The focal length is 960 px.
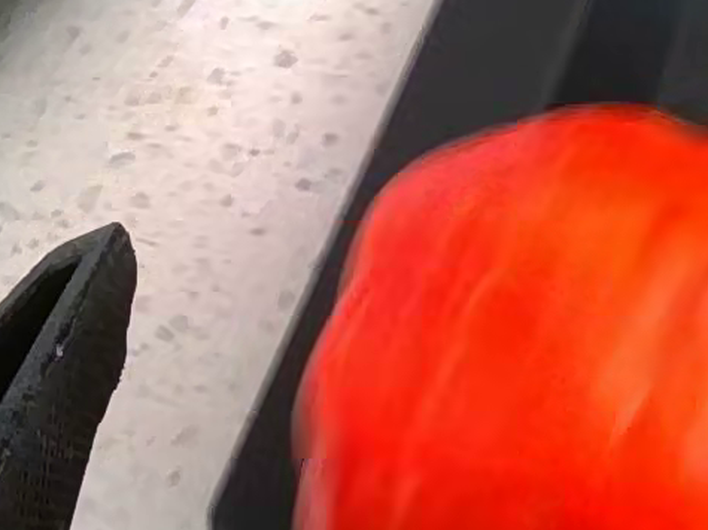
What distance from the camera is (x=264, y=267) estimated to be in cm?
21.8

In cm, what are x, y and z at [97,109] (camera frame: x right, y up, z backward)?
(-6.3, 3.8, -24.3)

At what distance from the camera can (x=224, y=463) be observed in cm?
20.3

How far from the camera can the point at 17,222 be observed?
234 millimetres

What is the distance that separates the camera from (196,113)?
9.33 inches

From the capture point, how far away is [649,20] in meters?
0.193

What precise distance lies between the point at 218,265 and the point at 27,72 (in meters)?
0.078

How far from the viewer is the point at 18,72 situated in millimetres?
252

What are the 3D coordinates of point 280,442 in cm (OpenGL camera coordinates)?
(-1.2, -3.0, -16.4)

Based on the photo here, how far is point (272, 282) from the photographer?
0.216 m

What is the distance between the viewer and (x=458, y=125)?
0.179 m

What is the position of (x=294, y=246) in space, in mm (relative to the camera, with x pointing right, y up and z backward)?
(-13, 4, -218)

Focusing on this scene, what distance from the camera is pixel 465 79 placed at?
0.184 meters
